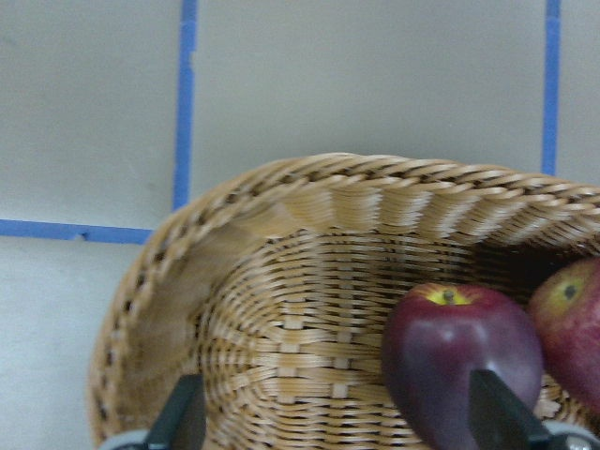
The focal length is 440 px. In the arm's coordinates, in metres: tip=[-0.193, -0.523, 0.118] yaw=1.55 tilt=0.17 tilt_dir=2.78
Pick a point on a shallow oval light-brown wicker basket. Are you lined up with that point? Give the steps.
Shallow oval light-brown wicker basket: pixel (265, 288)
Spot straight below the gripper: (313, 331)
Gap right in the picture ≈ -0.028 m
Gap up in the picture ≈ 0.025 m
Picture right, in the arm's axes = (cos(yaw), sin(yaw)) = (cos(1.55), sin(1.55)) = (0.021, 1.000)
Picture up, in the arm's axes = (-sin(yaw), cos(yaw)) = (-1.000, 0.021)
Move = gap right × picture right + gap up × picture up = -0.028 × (0.021, 1.000) + 0.025 × (-1.000, 0.021) = (-0.026, -0.027) m
Target = tip + move = (-0.193, -0.523) + (-0.026, -0.027) = (-0.219, -0.550) m
Length of the move = √((-0.026)² + (-0.027)²) = 0.037 m
Lined up (within 0.02 m)? 0.037 ≥ 0.02, so no
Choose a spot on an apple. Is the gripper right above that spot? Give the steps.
Apple: pixel (444, 332)
Spot straight below the gripper: (313, 331)
Gap right in the picture ≈ 0.057 m
Gap up in the picture ≈ 0.008 m
Picture right, in the arm's axes = (cos(yaw), sin(yaw)) = (cos(1.55), sin(1.55)) = (0.021, 1.000)
Picture up, in the arm's axes = (-sin(yaw), cos(yaw)) = (-1.000, 0.021)
Move = gap right × picture right + gap up × picture up = 0.057 × (0.021, 1.000) + 0.008 × (-1.000, 0.021) = (-0.007, 0.057) m
Target = tip + move = (-0.193, -0.523) + (-0.007, 0.057) = (-0.200, -0.466) m
Length of the move = √((-0.007)² + 0.057²) = 0.057 m
Lined up (within 0.02 m)? 0.057 ≥ 0.02, so no
